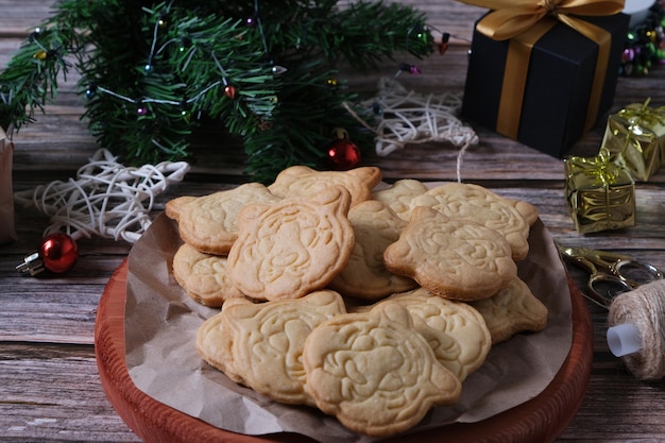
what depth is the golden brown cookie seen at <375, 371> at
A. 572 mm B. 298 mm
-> A. 572 mm
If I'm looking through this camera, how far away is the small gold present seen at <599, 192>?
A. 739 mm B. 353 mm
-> A. 739 mm
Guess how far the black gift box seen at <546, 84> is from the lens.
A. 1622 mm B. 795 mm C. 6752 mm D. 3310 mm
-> B. 795 mm
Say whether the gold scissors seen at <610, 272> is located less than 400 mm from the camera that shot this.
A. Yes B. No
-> B. No
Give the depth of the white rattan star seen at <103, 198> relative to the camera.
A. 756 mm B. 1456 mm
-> A. 756 mm
